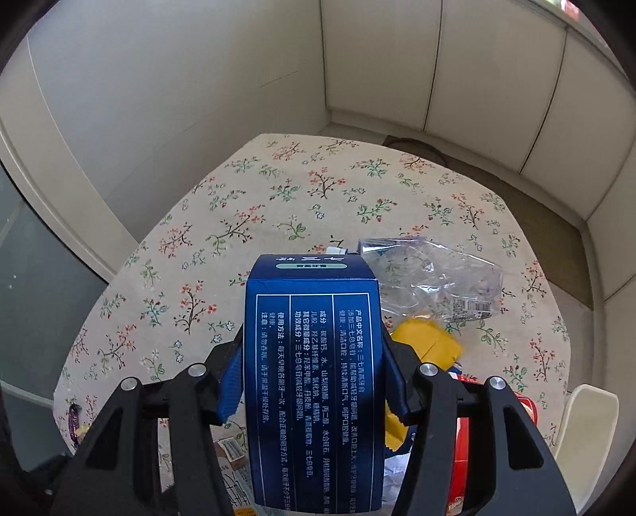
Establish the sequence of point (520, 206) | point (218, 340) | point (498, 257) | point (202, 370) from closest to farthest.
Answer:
point (202, 370)
point (218, 340)
point (498, 257)
point (520, 206)

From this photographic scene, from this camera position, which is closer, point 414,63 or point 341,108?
point 414,63

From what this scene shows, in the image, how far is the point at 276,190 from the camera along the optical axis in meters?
0.31

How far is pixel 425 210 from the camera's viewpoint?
0.27 meters

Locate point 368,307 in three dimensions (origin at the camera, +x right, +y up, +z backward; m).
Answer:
(0.022, -0.017, -0.094)

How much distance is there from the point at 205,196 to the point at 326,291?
299mm

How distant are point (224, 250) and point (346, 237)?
0.14 metres

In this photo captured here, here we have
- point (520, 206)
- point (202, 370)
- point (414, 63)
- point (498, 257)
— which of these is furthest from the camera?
point (520, 206)

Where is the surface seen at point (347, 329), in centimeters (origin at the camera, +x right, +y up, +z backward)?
(1.3, -2.6, -9.1)

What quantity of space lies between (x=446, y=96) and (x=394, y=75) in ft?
0.60

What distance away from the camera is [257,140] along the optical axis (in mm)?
402

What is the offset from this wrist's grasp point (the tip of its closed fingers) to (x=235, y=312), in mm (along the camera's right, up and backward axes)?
(-78, -13, -101)

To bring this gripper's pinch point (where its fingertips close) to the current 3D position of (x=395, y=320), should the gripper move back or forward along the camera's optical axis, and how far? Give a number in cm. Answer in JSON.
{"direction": "forward", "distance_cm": 8.5}

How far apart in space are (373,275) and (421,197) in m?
0.23

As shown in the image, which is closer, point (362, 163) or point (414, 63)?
point (362, 163)

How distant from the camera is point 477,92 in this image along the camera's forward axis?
49.0 cm

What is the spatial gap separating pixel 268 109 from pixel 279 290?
0.68 metres

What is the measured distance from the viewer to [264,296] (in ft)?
0.32

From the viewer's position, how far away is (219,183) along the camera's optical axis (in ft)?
1.11

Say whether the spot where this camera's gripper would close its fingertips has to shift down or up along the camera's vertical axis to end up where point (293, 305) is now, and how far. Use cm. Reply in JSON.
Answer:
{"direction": "up", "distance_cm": 2.0}

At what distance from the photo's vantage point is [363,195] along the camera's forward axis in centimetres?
28.9

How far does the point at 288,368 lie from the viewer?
0.09 meters

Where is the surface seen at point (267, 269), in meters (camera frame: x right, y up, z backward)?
(-0.020, -0.003, -0.107)

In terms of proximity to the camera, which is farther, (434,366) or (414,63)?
(414,63)

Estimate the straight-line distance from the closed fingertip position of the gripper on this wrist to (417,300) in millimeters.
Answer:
120

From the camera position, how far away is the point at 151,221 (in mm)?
425

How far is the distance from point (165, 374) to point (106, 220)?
0.728ft
